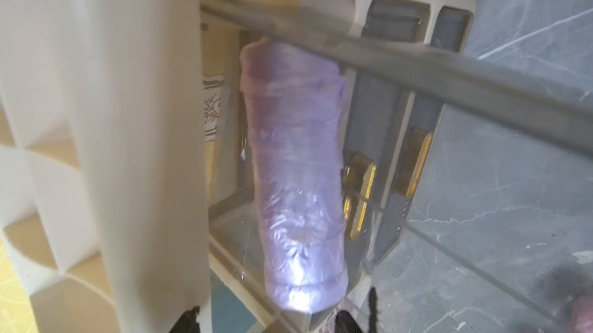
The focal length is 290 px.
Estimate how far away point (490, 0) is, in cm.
20.0
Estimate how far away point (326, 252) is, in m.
0.113
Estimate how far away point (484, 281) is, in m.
0.247
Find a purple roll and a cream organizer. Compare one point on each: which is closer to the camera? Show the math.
Purple roll: pixel (291, 84), depth ≈ 9.4 cm
Cream organizer: pixel (62, 72), depth ≈ 6.0 cm
Depths: 6.0 < 9.4
Answer: cream organizer
